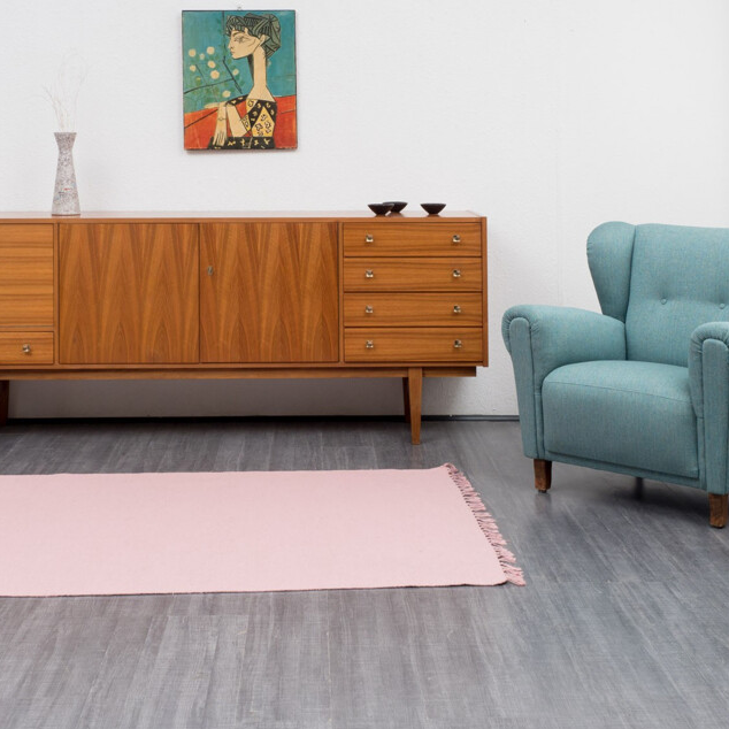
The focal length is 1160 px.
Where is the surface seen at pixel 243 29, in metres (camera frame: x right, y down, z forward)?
(-0.50, -1.37, 4.73)

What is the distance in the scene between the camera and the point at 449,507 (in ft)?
11.5

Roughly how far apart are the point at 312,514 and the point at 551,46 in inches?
95.1

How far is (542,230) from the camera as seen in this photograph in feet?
16.0

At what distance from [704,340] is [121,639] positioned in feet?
5.76

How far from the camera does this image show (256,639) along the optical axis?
2.48m

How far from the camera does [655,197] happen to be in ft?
15.9

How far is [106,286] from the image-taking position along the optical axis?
4.41m

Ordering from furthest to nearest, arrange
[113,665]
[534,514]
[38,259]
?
[38,259]
[534,514]
[113,665]

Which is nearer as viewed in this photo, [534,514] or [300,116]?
[534,514]

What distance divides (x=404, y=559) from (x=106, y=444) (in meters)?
1.83

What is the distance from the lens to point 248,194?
15.9ft

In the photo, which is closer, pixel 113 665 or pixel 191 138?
pixel 113 665

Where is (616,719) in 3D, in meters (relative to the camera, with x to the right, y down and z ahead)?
(0.45, 0.64, 2.09)

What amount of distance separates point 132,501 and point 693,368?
1.72 m

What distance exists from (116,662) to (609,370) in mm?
1810

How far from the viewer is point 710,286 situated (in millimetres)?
3770

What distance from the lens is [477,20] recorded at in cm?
478

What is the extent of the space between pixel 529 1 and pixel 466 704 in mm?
3412

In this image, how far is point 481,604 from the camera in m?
2.69

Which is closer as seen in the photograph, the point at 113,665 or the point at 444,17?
the point at 113,665

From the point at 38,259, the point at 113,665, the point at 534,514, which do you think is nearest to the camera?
the point at 113,665

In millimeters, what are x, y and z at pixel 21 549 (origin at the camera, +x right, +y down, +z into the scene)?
(-920, 495, 3099)
